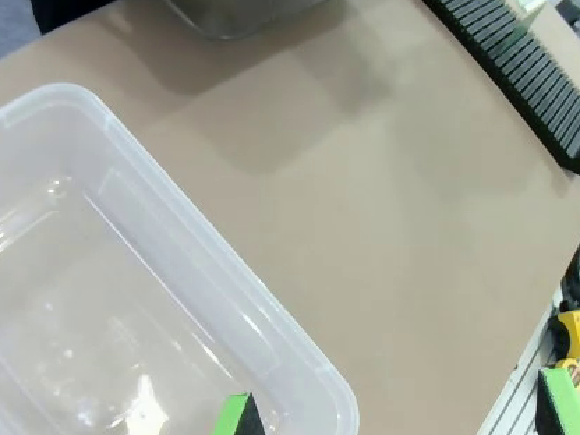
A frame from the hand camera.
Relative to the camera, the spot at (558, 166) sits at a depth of 27.3 inches.
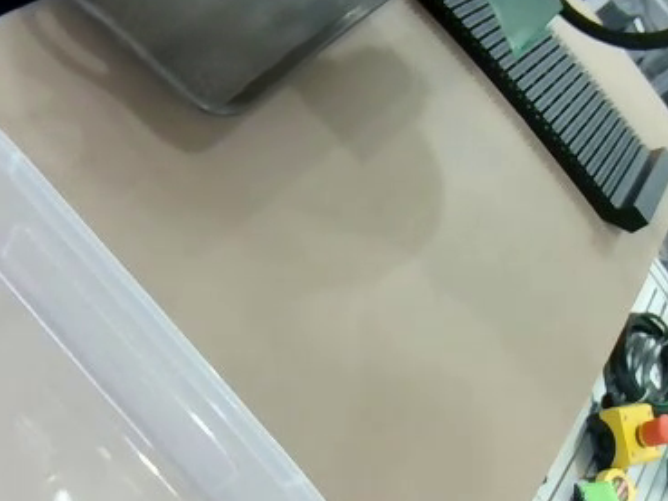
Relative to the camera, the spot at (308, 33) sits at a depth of 21.4 inches.
